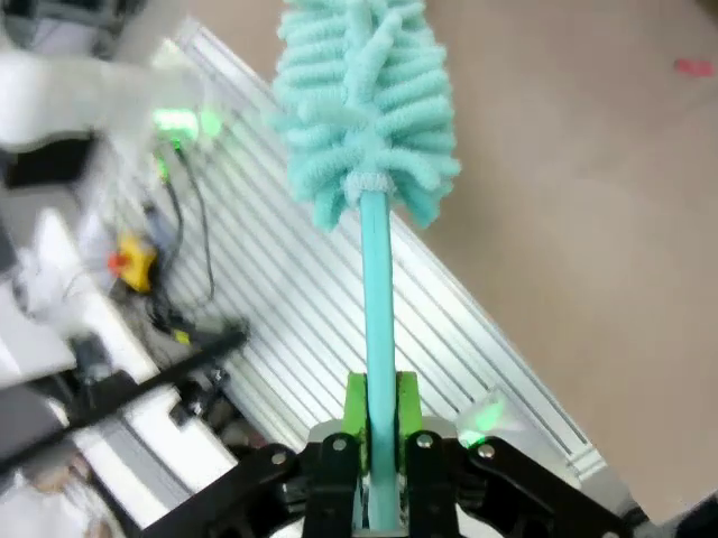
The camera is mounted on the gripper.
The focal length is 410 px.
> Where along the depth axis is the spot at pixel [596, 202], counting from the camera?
32 cm
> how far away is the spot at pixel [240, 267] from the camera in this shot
70 cm
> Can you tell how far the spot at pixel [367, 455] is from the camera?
12 cm
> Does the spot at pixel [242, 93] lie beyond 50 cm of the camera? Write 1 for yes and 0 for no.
1
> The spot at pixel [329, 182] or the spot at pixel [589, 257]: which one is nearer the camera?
the spot at pixel [329, 182]
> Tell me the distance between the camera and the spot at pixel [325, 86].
13 cm
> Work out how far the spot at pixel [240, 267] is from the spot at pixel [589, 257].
55 cm
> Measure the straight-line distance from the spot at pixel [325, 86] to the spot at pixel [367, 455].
12 cm
